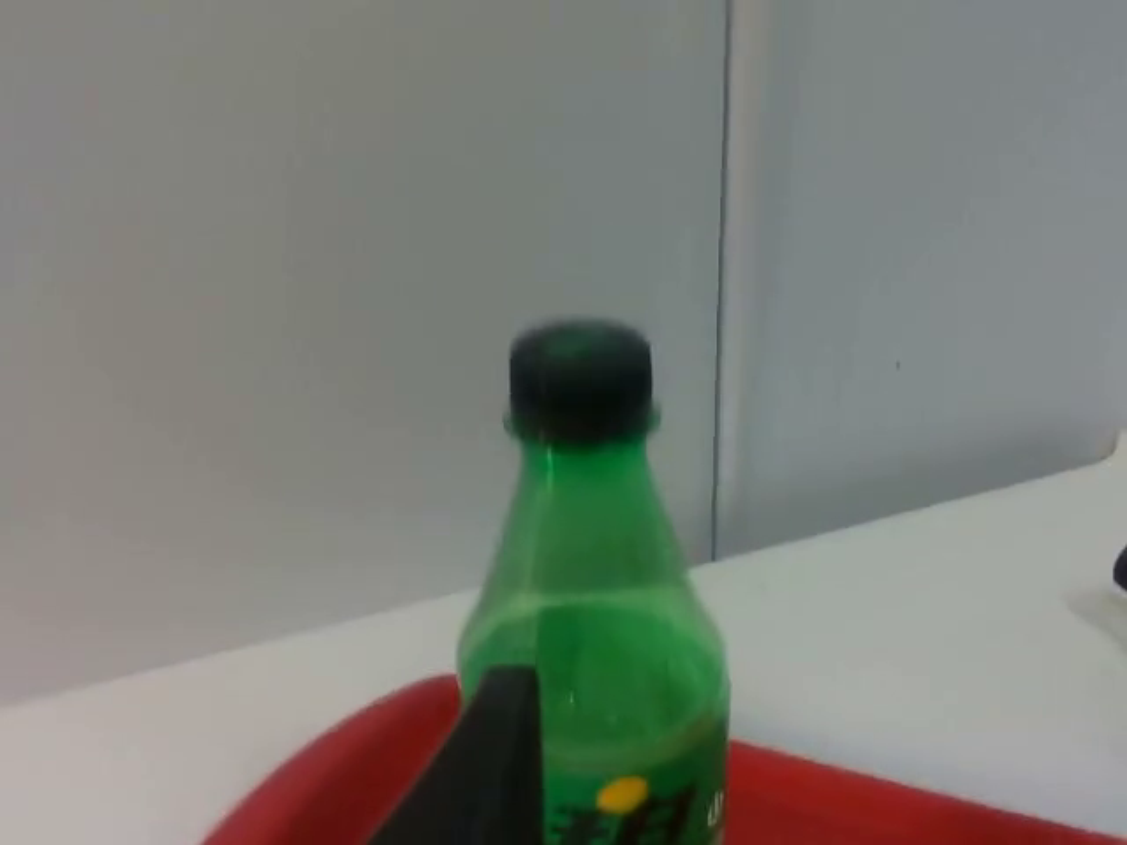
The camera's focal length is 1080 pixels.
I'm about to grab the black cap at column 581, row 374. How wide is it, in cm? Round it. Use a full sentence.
For the black cap at column 581, row 374, the width is 3 cm.
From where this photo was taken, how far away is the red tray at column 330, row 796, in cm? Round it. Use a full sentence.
Looking through the camera, the red tray at column 330, row 796 is about 41 cm away.
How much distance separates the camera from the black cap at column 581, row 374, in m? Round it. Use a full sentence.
The camera sees the black cap at column 581, row 374 at a depth of 0.21 m.
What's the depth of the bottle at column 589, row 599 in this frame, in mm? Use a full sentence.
The bottle at column 589, row 599 lies at roughly 238 mm from the camera.
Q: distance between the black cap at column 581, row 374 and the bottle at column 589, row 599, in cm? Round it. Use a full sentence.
The distance of the black cap at column 581, row 374 from the bottle at column 589, row 599 is about 6 cm.
